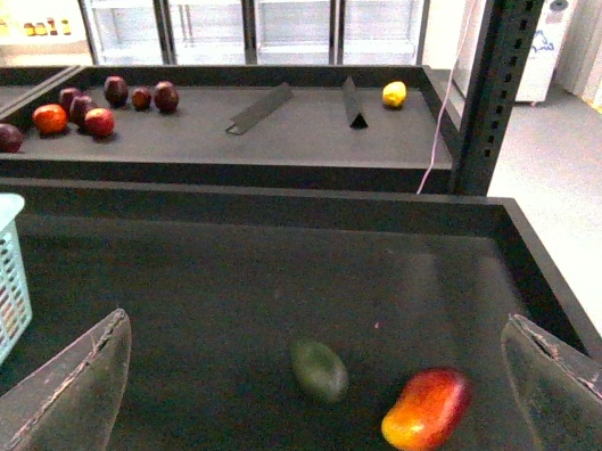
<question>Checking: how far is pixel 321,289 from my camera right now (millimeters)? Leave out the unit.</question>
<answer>699</answer>
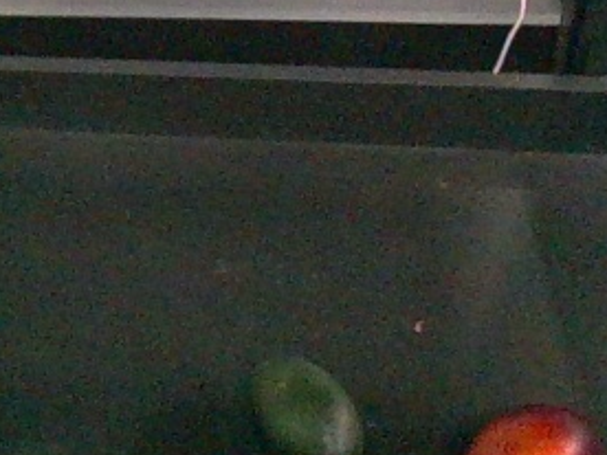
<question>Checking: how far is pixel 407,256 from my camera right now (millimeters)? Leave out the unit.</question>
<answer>716</answer>
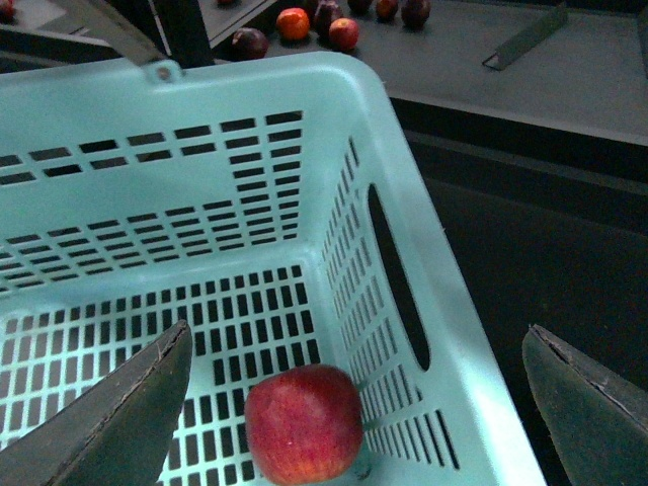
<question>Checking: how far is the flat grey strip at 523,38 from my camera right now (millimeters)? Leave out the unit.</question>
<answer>934</answer>
